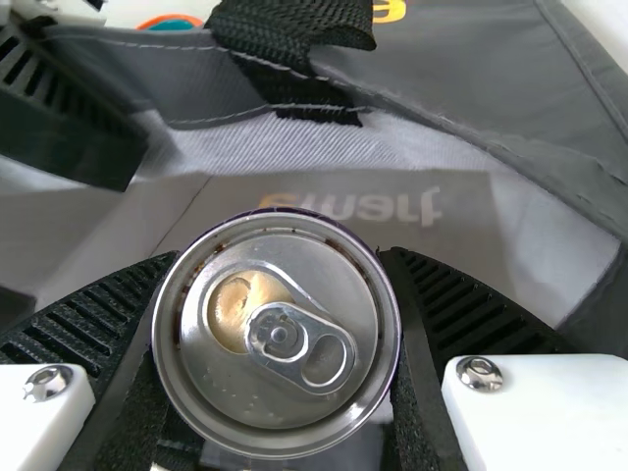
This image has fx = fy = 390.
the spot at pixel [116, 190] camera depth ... 13.8 cm
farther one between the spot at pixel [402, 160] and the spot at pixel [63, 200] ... the spot at pixel [63, 200]
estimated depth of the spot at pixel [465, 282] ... 9.5 cm
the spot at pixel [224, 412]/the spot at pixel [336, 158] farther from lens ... the spot at pixel [336, 158]
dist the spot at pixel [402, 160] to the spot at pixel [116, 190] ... 10.2 cm
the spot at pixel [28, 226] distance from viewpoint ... 18.4 cm
